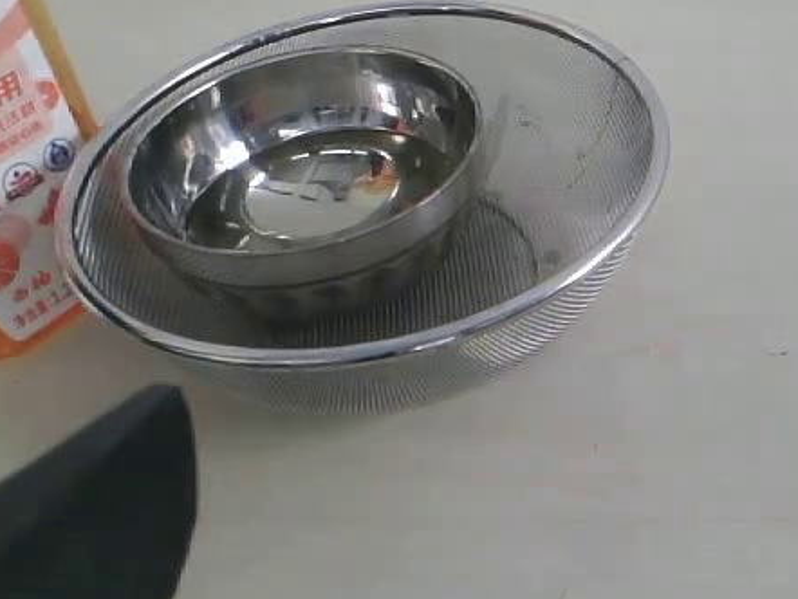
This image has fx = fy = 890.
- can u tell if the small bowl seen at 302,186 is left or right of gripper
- Hmm, left.
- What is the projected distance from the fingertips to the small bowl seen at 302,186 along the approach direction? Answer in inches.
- About 9.8 inches, forward only.
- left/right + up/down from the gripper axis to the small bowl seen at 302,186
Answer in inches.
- Move the gripper 3.5 inches to the left and 2.0 inches down.
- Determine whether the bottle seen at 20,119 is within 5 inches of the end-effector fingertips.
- no
